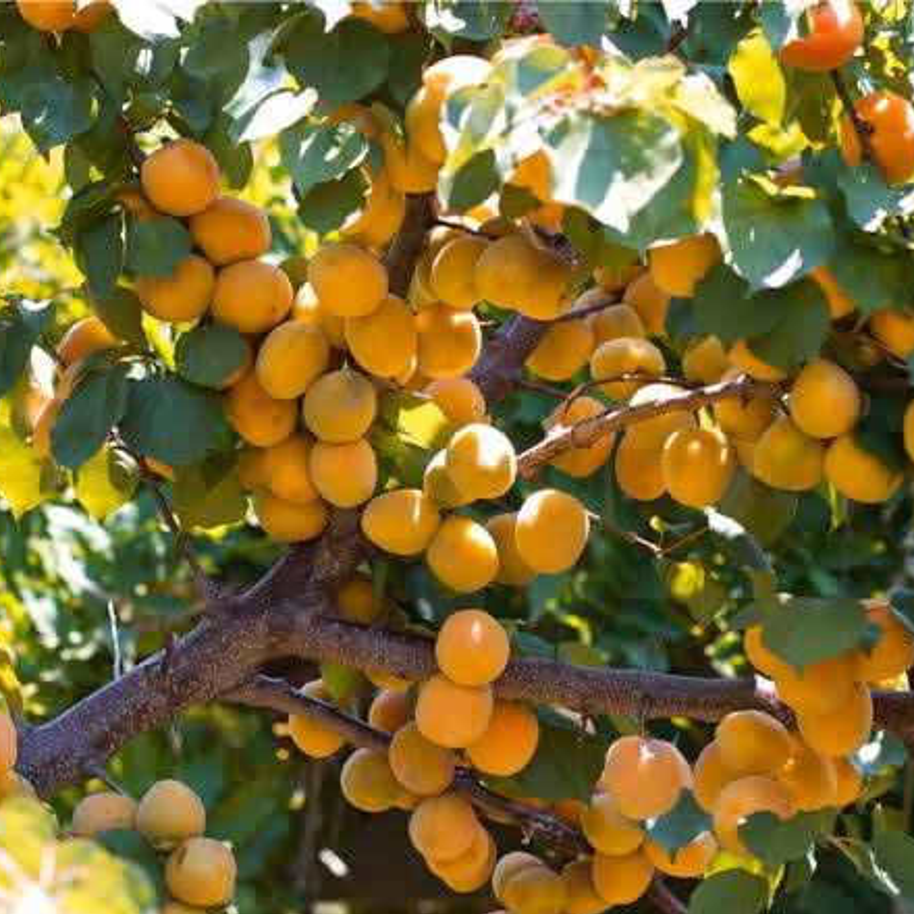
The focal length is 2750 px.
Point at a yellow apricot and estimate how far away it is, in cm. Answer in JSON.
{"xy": [858, 472], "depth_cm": 147.3}
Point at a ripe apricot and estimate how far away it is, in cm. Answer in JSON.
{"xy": [885, 136], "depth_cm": 151.6}
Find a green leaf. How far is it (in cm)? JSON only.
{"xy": [813, 630], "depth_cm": 146.2}
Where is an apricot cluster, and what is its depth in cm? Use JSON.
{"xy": [181, 869], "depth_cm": 154.6}
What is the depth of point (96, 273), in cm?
160.6
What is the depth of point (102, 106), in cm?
165.7
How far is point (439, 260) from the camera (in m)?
1.637
